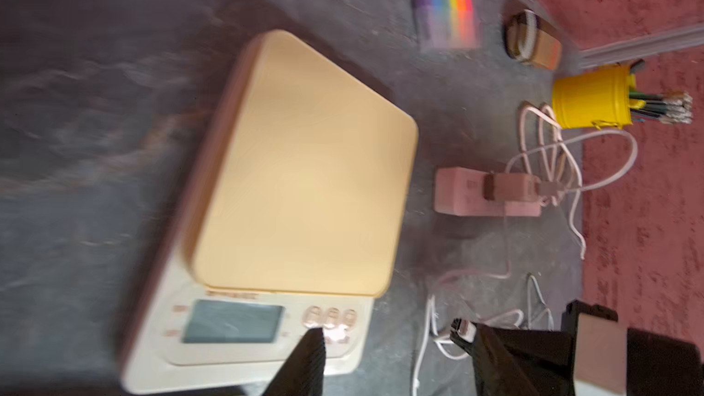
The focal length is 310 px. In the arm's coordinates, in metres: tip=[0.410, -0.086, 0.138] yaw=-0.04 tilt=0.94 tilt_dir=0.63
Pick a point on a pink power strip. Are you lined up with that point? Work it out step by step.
Pink power strip: pixel (461, 200)
Where the gripper would land if lowered vertically: (267, 280)
Error right in the image ≈ 0.192 m
Error up in the image ≈ 0.030 m
Image right, in the arm's axes = (cos(yaw), sin(yaw)) = (cos(-0.04), sin(-0.04)) = (0.999, -0.040)
Image up, in the arm's axes = (-sin(yaw), cos(yaw)) = (0.040, 0.999)
Move = error right × image right + error up × image up = 0.192 × (0.999, -0.040) + 0.030 × (0.040, 0.999) = (0.193, 0.022) m
New position = tip + move = (0.410, -0.086) + (0.193, 0.022) = (0.603, -0.064) m
Length of the move = √(0.193² + 0.022²) = 0.194 m
Lined up (within 0.02 m)? 0.194 ≥ 0.02, so no
